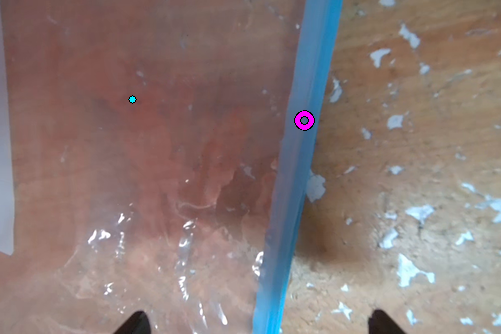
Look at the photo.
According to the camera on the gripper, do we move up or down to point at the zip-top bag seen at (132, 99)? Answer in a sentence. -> The gripper, to aim squarely at the zip-top bag seen at (132, 99), must move in the image up.
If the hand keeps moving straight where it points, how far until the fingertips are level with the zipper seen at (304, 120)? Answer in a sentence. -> Counting only the direction the gripper points, the zipper seen at (304, 120) is ahead of the jaw tips by 4.3 centimetres.
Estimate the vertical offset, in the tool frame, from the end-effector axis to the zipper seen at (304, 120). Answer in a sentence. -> To line the gripper up with the zipper seen at (304, 120) in its own frame, it must move 5.3 centimetres up.
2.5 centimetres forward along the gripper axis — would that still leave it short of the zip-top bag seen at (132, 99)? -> yes
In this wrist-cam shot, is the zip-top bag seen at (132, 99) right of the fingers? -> no
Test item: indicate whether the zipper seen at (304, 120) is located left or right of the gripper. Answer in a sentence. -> Relative to my fingers, the zipper seen at (304, 120) is on my right.
